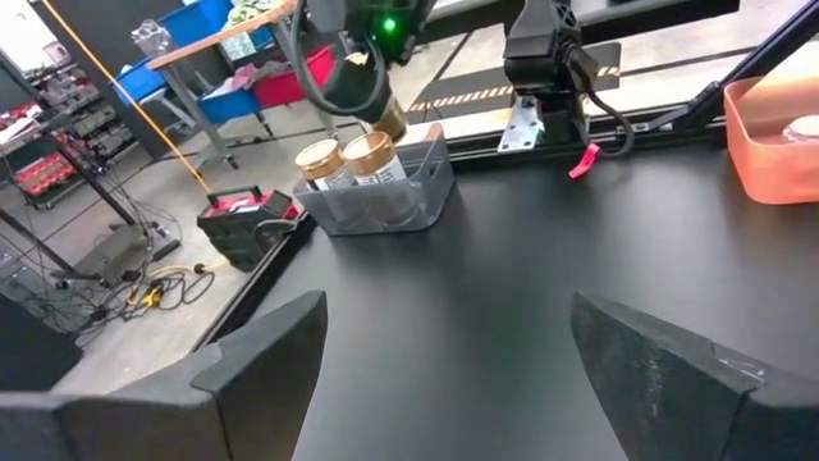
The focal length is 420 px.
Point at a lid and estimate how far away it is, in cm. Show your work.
Location: (320, 160)
Opposite edges: (301, 169), (340, 149)
Span in the image = √((340 - 301)² + (169 - 149)²) = 44 px
True span ≈ 5.5 cm
Depth = focal length × true span / span in the image = 420 × 5.5 / 44 = 52.5 cm
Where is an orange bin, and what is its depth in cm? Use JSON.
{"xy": [777, 164], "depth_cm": 33.9}
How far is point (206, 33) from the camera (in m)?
2.74
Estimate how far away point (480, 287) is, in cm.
41.7
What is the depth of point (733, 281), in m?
0.33
